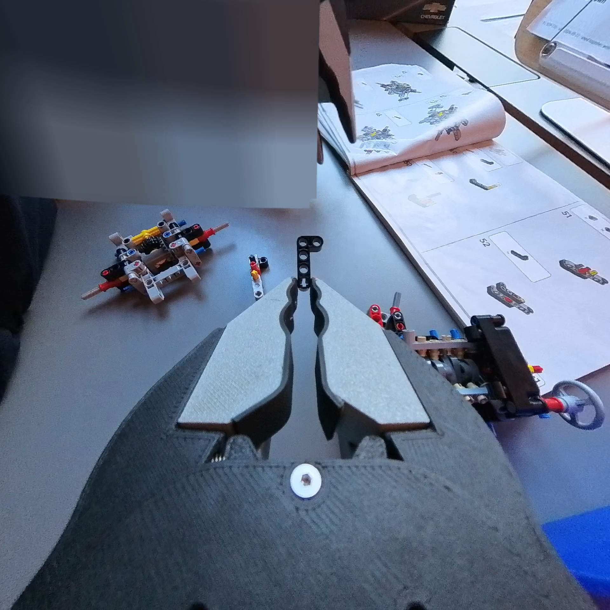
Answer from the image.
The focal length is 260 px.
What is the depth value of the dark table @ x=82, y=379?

~18.9 cm

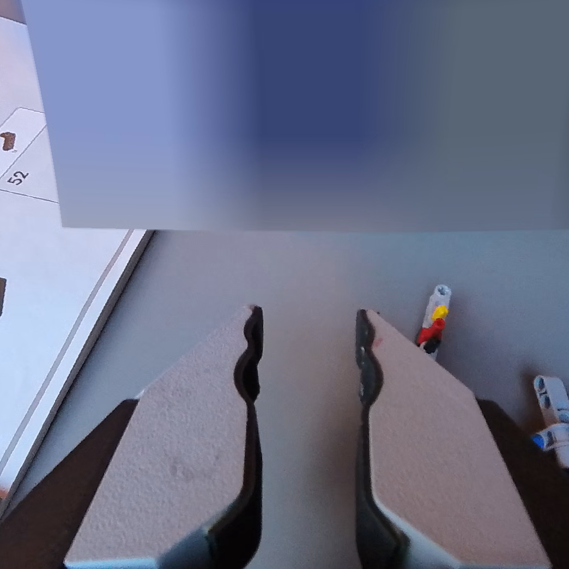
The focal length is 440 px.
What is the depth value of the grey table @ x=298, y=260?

~21.8 cm

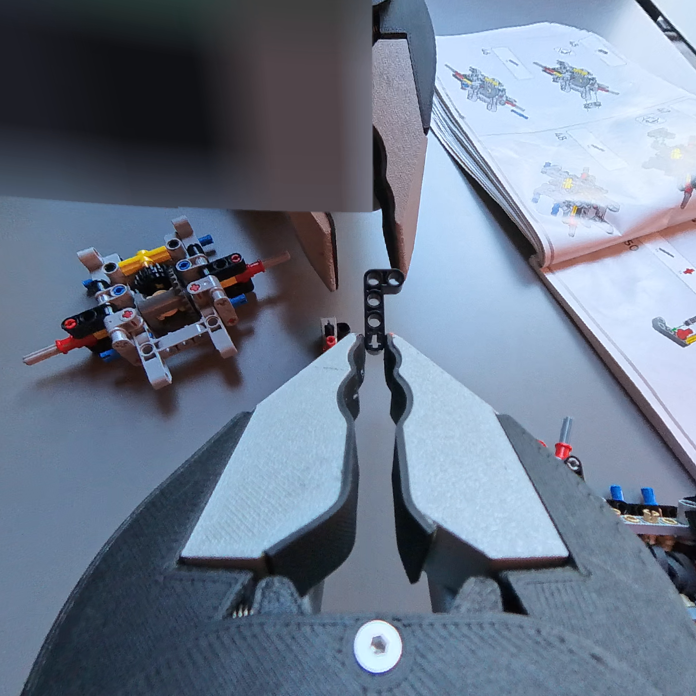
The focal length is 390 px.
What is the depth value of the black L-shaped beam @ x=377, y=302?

~15.3 cm

